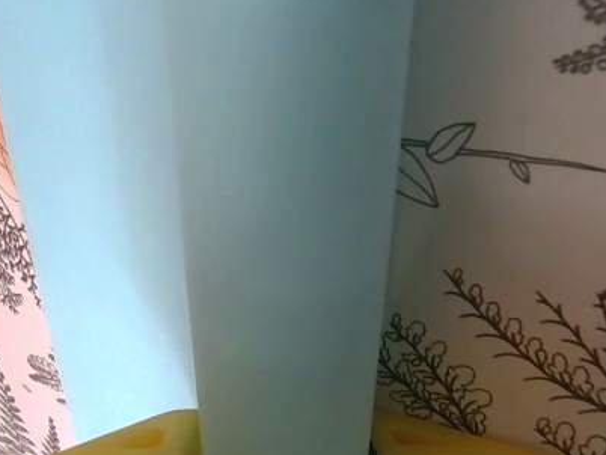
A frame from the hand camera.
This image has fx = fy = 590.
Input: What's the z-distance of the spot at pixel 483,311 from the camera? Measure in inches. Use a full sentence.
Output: The spot at pixel 483,311 is at a depth of 2.9 in.
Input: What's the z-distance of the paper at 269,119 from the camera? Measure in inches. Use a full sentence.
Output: The paper at 269,119 is at a depth of 2.3 in.
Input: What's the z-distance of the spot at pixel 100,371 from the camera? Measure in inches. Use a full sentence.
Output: The spot at pixel 100,371 is at a depth of 4.9 in.
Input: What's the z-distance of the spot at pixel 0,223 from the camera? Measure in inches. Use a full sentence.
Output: The spot at pixel 0,223 is at a depth of 4.9 in.
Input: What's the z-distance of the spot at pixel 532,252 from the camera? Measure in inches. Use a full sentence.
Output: The spot at pixel 532,252 is at a depth of 2.6 in.
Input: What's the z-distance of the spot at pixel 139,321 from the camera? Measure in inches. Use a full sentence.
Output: The spot at pixel 139,321 is at a depth of 4.2 in.
